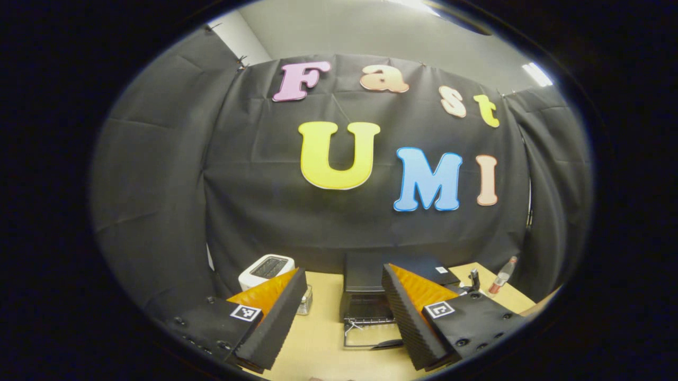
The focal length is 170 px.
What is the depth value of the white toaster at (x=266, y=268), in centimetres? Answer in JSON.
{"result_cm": 48.3}
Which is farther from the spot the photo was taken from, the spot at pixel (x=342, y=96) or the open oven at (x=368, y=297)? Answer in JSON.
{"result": "spot at pixel (x=342, y=96)"}
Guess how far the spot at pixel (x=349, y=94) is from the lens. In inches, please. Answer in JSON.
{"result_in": 26.7}
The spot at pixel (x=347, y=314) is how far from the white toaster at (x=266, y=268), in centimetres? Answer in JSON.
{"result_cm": 31.1}
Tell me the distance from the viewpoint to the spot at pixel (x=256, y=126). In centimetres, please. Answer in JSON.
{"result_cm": 68.3}
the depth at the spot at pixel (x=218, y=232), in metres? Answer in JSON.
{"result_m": 0.710}
